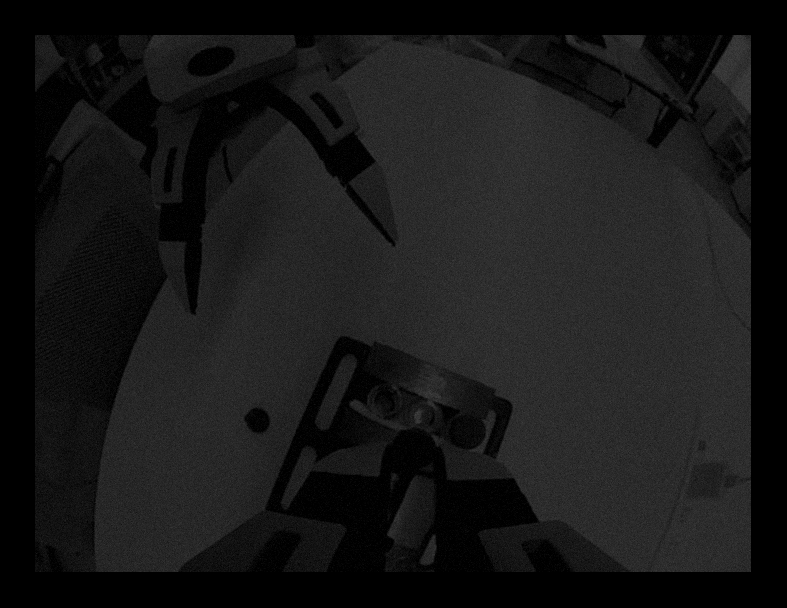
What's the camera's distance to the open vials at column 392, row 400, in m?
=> 0.163 metres
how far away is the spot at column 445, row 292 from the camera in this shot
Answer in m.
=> 0.236 metres
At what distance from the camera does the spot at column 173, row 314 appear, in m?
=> 0.219 metres
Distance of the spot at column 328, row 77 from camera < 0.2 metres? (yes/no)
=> Yes
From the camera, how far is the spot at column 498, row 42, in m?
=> 1.756 metres
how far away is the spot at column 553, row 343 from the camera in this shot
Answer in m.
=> 0.225 metres
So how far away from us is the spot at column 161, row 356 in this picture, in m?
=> 0.206 metres
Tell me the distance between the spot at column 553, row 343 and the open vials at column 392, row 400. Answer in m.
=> 0.146 metres
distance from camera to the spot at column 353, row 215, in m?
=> 0.257 metres
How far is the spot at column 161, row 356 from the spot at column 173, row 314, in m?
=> 0.038 metres
